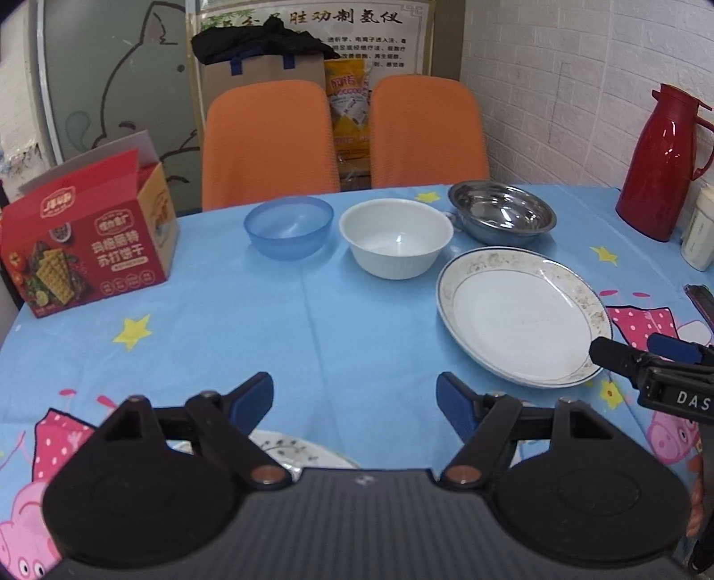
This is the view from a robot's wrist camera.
depth of the point at x=321, y=351
A: 18.9 inches
B: 10.5 inches
Answer: B
depth from camera for the point at x=367, y=39
A: 21.0 inches
B: 71.9 inches
C: 38.9 inches
Answer: C
what depth is the point at x=177, y=155 at
A: 45.0 inches
B: 82.3 inches
Answer: A
From where the camera stands, is the point at x=129, y=242 or the point at x=217, y=59 closer?
A: the point at x=129, y=242
B: the point at x=217, y=59
Answer: A
